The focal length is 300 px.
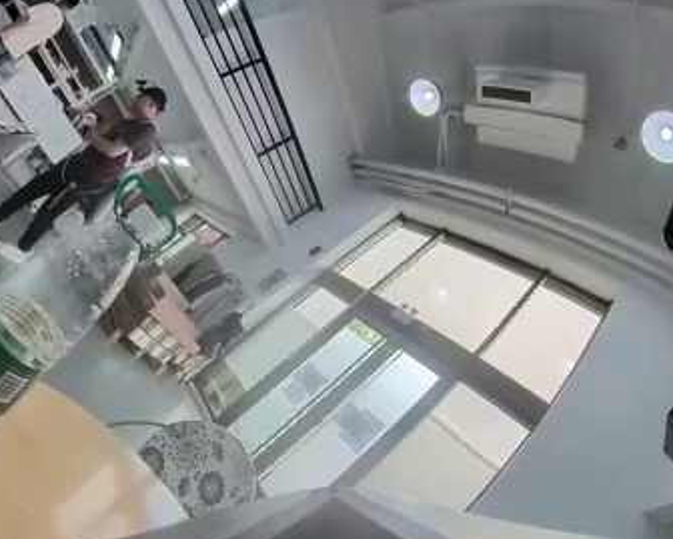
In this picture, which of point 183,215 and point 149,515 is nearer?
point 149,515

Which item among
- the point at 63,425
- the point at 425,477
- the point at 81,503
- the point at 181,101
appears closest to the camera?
the point at 81,503

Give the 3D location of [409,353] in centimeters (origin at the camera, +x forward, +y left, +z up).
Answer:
(305.2, -78.0, -87.1)

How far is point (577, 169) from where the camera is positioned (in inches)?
122.21

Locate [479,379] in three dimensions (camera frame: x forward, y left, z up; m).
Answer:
(2.635, -1.408, -1.023)

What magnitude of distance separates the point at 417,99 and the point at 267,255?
9.868 ft

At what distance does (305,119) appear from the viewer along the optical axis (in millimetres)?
4473

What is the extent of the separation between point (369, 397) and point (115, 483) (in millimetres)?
2751

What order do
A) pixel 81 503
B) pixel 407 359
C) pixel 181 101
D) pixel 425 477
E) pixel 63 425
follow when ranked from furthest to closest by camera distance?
1. pixel 181 101
2. pixel 407 359
3. pixel 425 477
4. pixel 63 425
5. pixel 81 503

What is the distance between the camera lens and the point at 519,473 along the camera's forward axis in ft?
5.63

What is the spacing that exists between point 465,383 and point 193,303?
315.6 cm

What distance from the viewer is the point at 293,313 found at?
3.89 meters

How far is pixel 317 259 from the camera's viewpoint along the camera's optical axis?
13.518ft

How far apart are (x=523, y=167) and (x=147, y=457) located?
15.274 feet

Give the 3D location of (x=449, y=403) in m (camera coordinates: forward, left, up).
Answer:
(2.576, -1.096, -1.243)

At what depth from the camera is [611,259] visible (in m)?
2.74

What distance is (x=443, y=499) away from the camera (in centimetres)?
194.9

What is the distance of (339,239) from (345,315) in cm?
120.3

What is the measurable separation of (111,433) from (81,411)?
74 millimetres

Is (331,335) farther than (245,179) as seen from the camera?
No

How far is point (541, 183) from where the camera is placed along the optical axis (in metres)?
3.57

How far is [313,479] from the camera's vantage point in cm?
234.0
